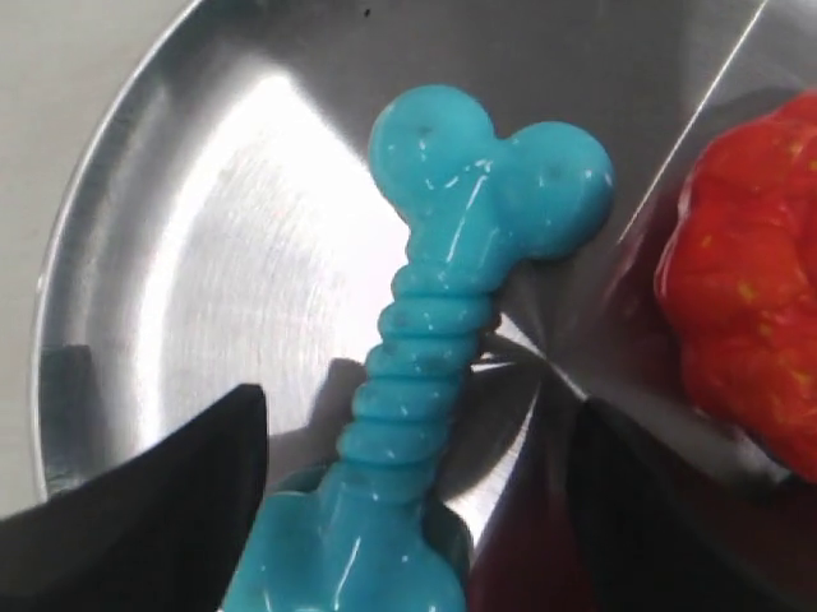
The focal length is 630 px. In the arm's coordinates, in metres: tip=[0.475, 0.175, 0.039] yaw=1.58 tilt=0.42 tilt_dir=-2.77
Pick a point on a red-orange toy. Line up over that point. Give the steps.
Red-orange toy: pixel (747, 293)
Spot straight below the gripper: (426, 435)
Gap right in the picture ≈ 0.062 m
Gap up in the picture ≈ 0.032 m
Picture right, in the arm's axes = (cos(yaw), sin(yaw)) = (cos(1.58), sin(1.58)) = (-0.009, 1.000)
Picture up, in the arm's axes = (-sin(yaw), cos(yaw)) = (-1.000, -0.009)
Move = gap right * picture right + gap up * picture up = 0.062 * (-0.009, 1.000) + 0.032 * (-1.000, -0.009) = (-0.033, 0.062) m
Target = tip + move = (0.475, 0.175) + (-0.033, 0.062) = (0.442, 0.237) m
Distance to move = sqrt((-0.033)^2 + 0.062^2) = 0.070 m
Lined up before moving (within 0.02 m)? 0.070 >= 0.02, so no
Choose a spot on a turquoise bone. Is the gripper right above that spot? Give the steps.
Turquoise bone: pixel (441, 320)
Spot straight below the gripper: (426, 435)
Gap right in the picture ≈ 0.003 m
Gap up in the picture ≈ 0.025 m
Picture right, in the arm's axes = (cos(yaw), sin(yaw)) = (cos(1.58), sin(1.58)) = (-0.009, 1.000)
Picture up, in the arm's axes = (-sin(yaw), cos(yaw)) = (-1.000, -0.009)
Move = gap right * picture right + gap up * picture up = 0.003 * (-0.009, 1.000) + 0.025 * (-1.000, -0.009) = (-0.025, 0.003) m
Target = tip + move = (0.475, 0.175) + (-0.025, 0.003) = (0.450, 0.178) m
Distance to move = sqrt((-0.025)^2 + 0.003^2) = 0.025 m
Lined up (within 0.02 m)? 0.025 >= 0.02, so no
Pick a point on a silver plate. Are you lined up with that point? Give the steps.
Silver plate: pixel (218, 244)
Spot straight below the gripper: (426, 435)
Gap right in the picture ≈ -0.059 m
Gap up in the picture ≈ 0.044 m
Picture right, in the arm's axes = (cos(yaw), sin(yaw)) = (cos(1.58), sin(1.58)) = (-0.009, 1.000)
Picture up, in the arm's axes = (-sin(yaw), cos(yaw)) = (-1.000, -0.009)
Move = gap right * picture right + gap up * picture up = -0.059 * (-0.009, 1.000) + 0.044 * (-1.000, -0.009) = (-0.043, -0.059) m
Target = tip + move = (0.475, 0.175) + (-0.043, -0.059) = (0.432, 0.116) m
Distance to move = sqrt((-0.043)^2 + (-0.059)^2) = 0.073 m
Lined up (within 0.02 m)? 0.073 >= 0.02, so no
